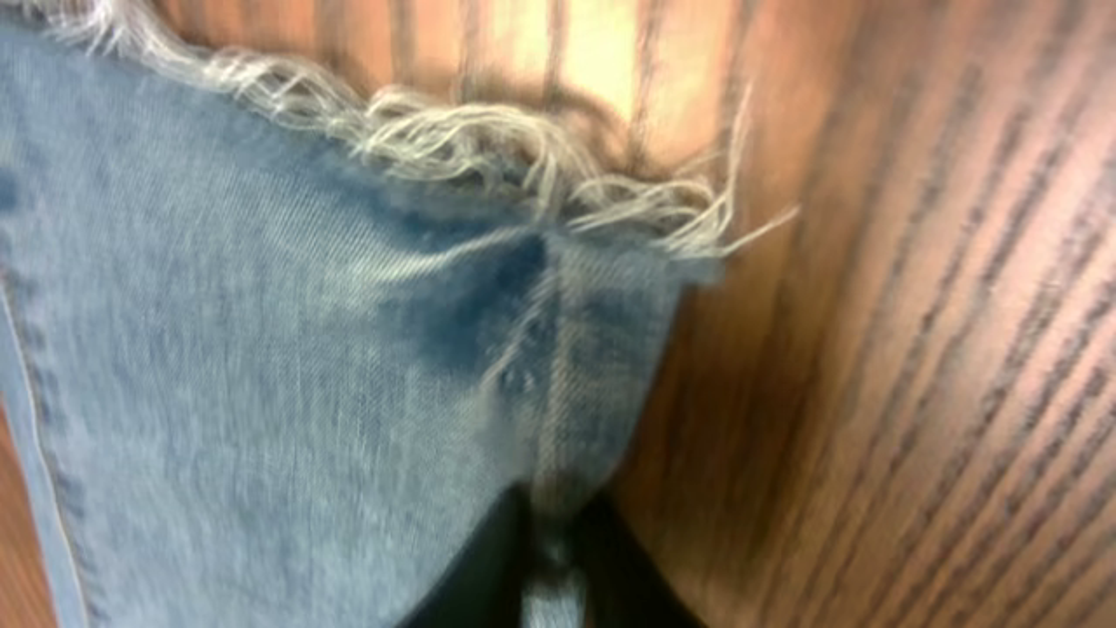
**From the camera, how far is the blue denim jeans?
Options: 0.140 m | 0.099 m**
0.099 m

